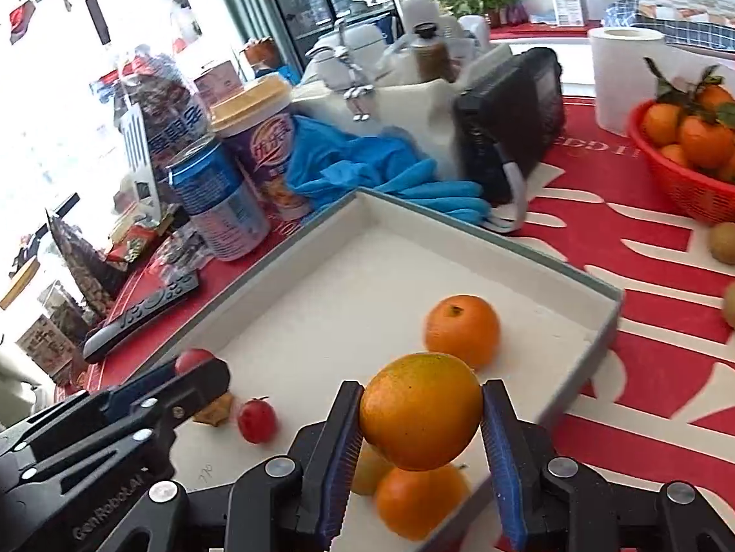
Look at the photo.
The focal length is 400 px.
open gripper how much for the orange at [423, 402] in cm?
approximately 3.2 cm

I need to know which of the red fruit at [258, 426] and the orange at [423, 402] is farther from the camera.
the red fruit

